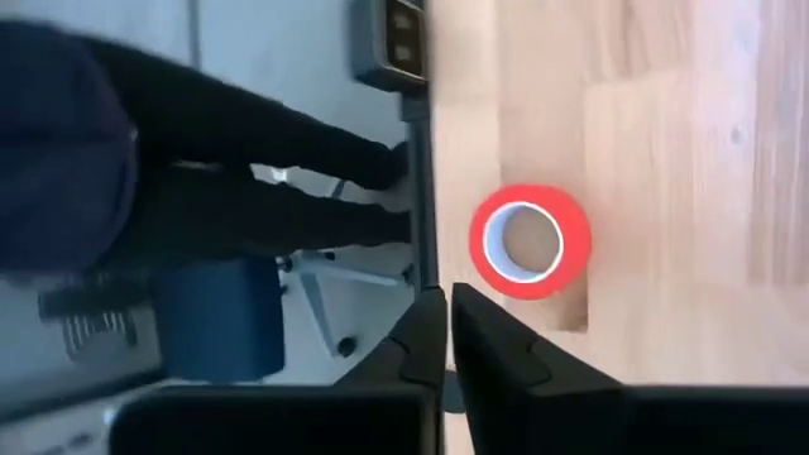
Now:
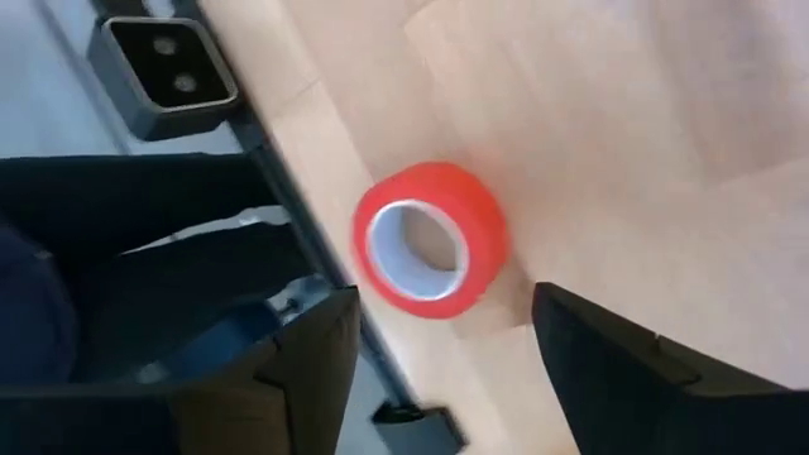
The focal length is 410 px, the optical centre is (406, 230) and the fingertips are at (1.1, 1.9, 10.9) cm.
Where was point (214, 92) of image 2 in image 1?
[413, 68]
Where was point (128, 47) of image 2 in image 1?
[383, 12]
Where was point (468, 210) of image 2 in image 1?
[572, 231]
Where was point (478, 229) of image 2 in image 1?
[573, 247]
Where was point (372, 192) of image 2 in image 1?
[507, 190]
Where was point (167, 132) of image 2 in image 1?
[371, 79]
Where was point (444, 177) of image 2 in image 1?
[562, 201]
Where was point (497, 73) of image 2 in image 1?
[636, 151]
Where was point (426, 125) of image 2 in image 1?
[563, 161]
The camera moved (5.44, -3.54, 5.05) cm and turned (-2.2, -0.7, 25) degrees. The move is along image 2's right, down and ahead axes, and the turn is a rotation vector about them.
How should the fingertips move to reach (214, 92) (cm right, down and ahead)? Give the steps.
In image 1: (413, 68)
Lens distortion: small
With the camera's turn undone = (413, 68) rotated by (2.2, 0.7, -25) degrees = (344, 62)
Parallax in x = 344 - 214 = 130 px
Pixels from centre = 344 - 406 = -62 px
Depth = (focal length * move right - pixels from centre * move ahead) / parallax = (410 * 5.44 - (-62) * 5.05) / 130 = (2230.4 - (-313.1)) / 130 = 2543.5 / 130 = 19.6 cm
Right of the camera = (x - centre x) * depth / focal length = (214 - 406) * 19.6 / 410 = -9.2 cm
Down from the camera = (y - centre y) * depth / focal length = (92 - 230) * 19.6 / 410 = -6.6 cm
From the fingertips = (right, down, depth) - fingertips = (-9.2, -6.6, 19.6) - (1.1, 1.9, 10.9) = (-10.3, -8.5, 8.7) cm
If I closed now, would that point be between the fingertips? no
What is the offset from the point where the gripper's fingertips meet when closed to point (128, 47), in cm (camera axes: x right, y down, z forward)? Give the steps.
In image 1: (383, 12)
Lens distortion: small
With the camera's turn undone = (383, 12) rotated by (2.2, 0.7, -25) degrees = (292, 22)
Parallax in x = 292 - 128 = 164 px
Pixels from centre = 292 - 406 = -114 px
Depth = (focal length * move right - pixels from centre * move ahead) / parallax = (410 * 5.44 - (-114) * 5.05) / 164 = (2230.4 - (-575.7)) / 164 = 2806.1 / 164 = 17.1 cm
Right of the camera ≈ -11.8 cm
Down from the camera ≈ -7.7 cm
From the fingertips = (right, down, depth) - fingertips = (-11.8, -7.7, 17.1) - (1.1, 1.9, 10.9) = (-12.9, -9.6, 6.2) cm
If I closed now, would that point be between the fingertips? no
